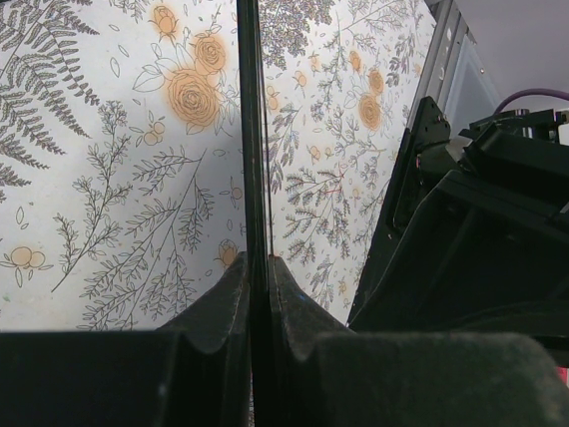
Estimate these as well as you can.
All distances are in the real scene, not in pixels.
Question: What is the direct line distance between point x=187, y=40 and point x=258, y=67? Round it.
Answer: About 0.20 m.

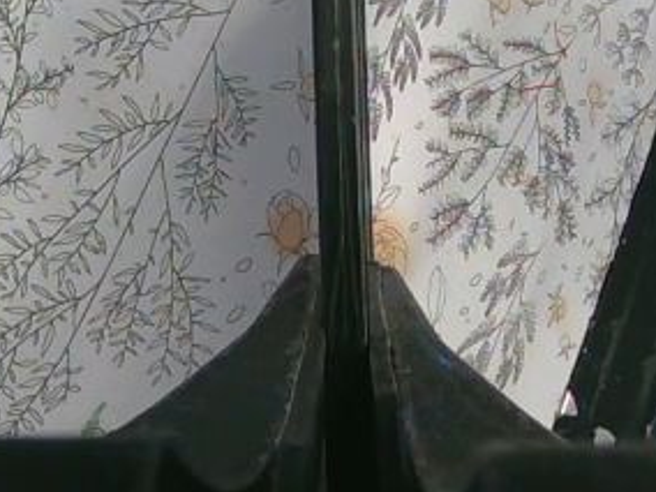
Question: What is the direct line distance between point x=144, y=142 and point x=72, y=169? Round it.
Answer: About 0.02 m.

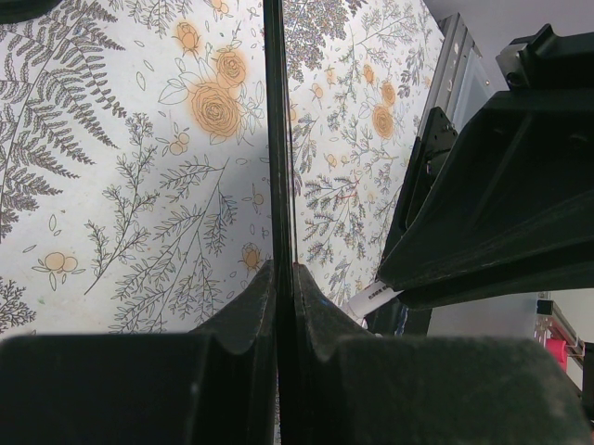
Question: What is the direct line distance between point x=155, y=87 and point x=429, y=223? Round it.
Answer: About 0.21 m.

